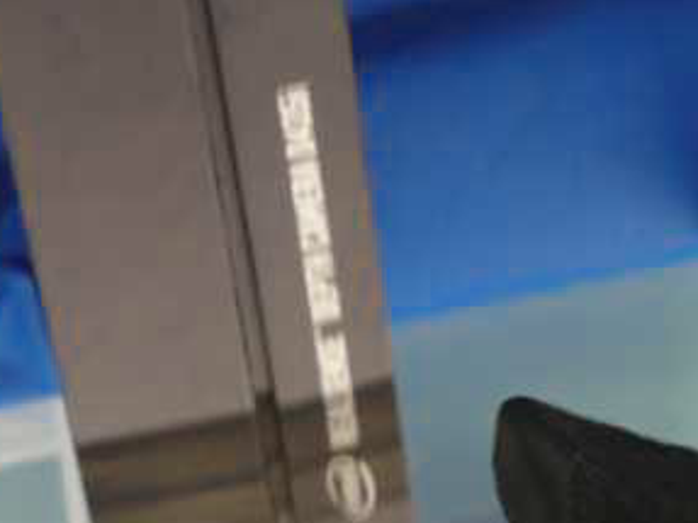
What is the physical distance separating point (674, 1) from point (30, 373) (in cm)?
16.1

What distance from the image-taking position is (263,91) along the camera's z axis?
9.26 inches

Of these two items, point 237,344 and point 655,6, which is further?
point 655,6

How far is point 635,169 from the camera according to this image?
35.3cm

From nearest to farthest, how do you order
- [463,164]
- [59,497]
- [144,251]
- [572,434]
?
[572,434], [144,251], [59,497], [463,164]

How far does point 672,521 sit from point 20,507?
21.2 cm

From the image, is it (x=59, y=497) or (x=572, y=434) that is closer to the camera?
(x=572, y=434)

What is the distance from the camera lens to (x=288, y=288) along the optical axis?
0.810ft

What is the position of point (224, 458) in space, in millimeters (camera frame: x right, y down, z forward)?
(-20, 33, 255)

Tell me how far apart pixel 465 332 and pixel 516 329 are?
11 millimetres

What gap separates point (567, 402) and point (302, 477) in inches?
3.24

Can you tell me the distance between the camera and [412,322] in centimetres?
35.7

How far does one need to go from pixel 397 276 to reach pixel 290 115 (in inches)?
4.68

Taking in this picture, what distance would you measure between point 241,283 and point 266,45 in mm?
38

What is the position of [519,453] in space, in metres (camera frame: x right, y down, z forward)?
(0.017, 0.019, 0.156)

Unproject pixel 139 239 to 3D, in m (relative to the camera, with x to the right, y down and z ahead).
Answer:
(-0.032, -0.003, 0.239)

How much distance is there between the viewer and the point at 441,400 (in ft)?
1.072

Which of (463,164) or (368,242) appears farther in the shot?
(463,164)

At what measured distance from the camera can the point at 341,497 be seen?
0.263 meters

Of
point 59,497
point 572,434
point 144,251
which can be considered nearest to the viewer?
point 572,434

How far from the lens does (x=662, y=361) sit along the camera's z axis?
0.333m

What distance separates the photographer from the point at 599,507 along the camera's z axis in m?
0.134

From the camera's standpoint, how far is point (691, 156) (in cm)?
35.5
